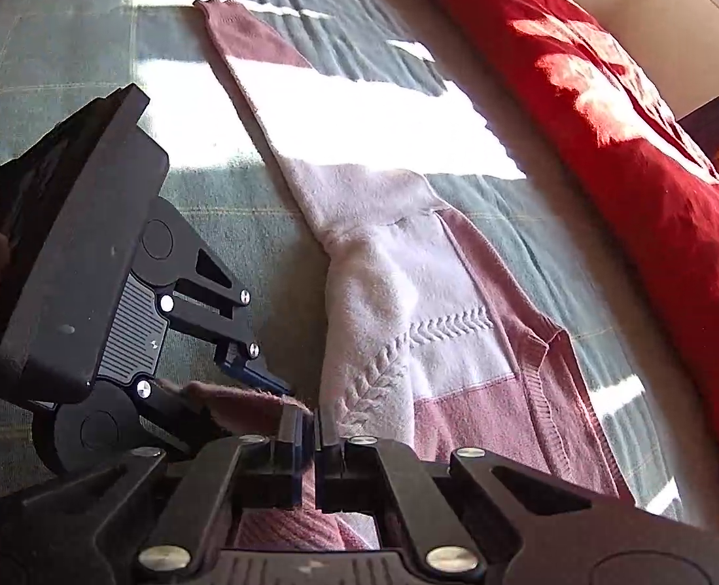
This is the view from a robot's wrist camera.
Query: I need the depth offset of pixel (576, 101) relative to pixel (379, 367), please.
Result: Around 14.8 in
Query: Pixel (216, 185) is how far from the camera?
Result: Around 15.0 in
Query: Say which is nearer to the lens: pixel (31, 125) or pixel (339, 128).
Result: Pixel (31, 125)
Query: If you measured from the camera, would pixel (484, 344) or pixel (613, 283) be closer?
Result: Pixel (484, 344)
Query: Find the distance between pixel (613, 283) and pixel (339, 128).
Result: Around 16.1 in
